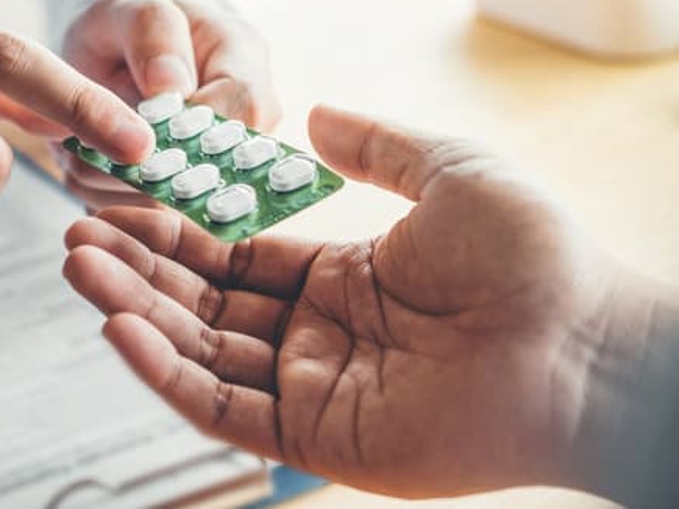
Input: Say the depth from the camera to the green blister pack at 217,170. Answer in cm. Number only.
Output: 53.0
